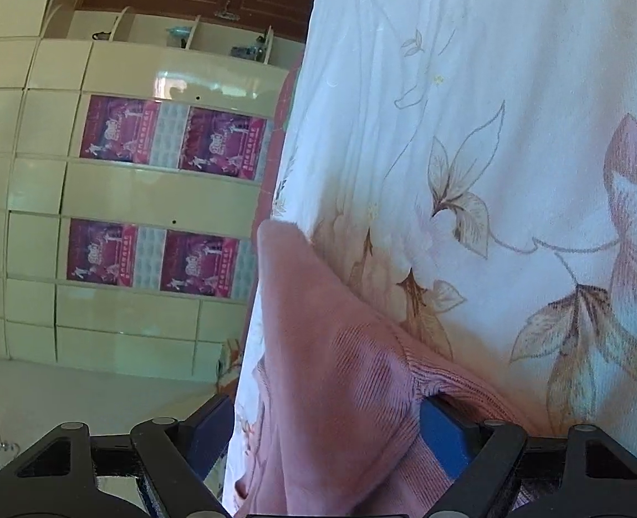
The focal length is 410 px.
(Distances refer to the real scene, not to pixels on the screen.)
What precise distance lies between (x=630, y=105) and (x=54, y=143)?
2.66 m

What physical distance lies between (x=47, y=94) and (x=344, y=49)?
8.063ft

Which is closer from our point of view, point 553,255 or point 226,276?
point 553,255

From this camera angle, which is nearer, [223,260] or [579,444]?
[579,444]

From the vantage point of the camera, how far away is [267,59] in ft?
8.21

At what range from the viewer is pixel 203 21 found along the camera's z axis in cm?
254.1

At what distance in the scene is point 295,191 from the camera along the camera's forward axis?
41.4cm

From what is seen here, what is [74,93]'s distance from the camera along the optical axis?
202.2 cm

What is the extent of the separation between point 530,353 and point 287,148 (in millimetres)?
390

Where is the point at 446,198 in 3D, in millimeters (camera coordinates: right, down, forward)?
(58, -29, 184)

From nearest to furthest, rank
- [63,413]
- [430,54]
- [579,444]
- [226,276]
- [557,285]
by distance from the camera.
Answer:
[579,444]
[557,285]
[430,54]
[63,413]
[226,276]

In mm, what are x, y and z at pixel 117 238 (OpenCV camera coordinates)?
(-1216, -146, 2312)

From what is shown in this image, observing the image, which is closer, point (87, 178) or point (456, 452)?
point (456, 452)

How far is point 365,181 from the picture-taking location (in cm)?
26.9

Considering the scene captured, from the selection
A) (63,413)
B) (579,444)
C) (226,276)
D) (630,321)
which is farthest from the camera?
(226,276)

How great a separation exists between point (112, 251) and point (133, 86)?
100.5 centimetres

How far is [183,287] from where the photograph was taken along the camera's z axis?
250.2 cm

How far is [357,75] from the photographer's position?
0.991ft

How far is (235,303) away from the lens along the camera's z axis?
2.61 meters

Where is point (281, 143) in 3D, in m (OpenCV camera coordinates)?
(-0.153, -0.486, 1.689)

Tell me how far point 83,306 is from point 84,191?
71.8 centimetres

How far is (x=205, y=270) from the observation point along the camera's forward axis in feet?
8.27

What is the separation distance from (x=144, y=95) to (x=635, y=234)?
2.56 m
